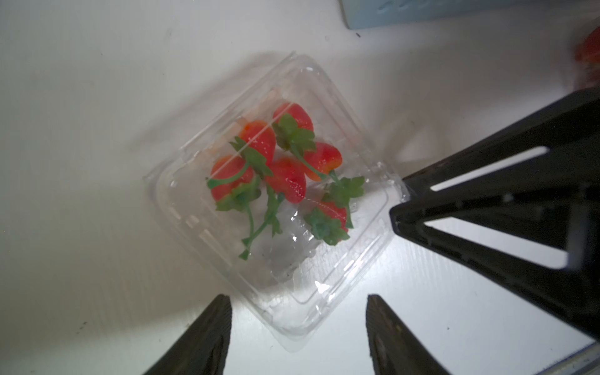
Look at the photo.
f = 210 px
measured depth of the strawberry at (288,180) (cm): 12.4
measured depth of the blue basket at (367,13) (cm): 13.5
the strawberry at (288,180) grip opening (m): 0.025
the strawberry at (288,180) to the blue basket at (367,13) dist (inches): 4.5
